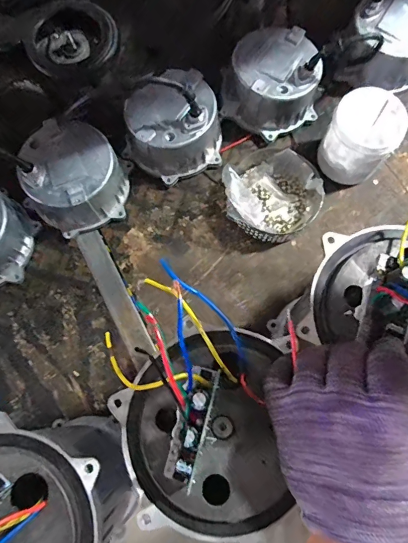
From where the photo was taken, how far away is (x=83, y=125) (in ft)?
1.832

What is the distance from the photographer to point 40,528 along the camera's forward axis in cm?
28.2

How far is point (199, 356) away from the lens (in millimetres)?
315

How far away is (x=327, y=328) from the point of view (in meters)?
0.319

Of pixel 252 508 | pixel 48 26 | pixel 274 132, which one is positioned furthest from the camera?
pixel 274 132

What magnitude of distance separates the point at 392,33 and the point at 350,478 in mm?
648

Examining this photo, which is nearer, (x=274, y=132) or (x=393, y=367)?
(x=393, y=367)

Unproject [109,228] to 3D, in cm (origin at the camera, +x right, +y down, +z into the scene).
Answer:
(-14.5, -6.7, 60.9)

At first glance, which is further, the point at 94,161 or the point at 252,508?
the point at 94,161

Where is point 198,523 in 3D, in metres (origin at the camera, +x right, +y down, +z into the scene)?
(-0.004, 0.178, 0.280)

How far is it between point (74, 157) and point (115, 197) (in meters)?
0.078

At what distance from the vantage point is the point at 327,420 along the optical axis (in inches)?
9.36

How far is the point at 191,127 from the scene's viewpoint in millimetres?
554

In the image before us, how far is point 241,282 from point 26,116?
0.423 m

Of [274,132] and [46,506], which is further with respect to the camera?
[274,132]

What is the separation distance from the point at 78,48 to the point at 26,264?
1.018 feet

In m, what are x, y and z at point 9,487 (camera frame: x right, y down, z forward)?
(-0.141, 0.156, 0.287)

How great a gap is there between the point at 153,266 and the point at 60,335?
0.166m

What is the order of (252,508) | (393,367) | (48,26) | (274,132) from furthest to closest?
(274,132)
(48,26)
(252,508)
(393,367)

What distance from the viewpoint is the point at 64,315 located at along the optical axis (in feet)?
1.879

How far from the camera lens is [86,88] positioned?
55.9 cm

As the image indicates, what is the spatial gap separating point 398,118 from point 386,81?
17.1 centimetres

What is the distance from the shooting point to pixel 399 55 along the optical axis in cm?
59.7
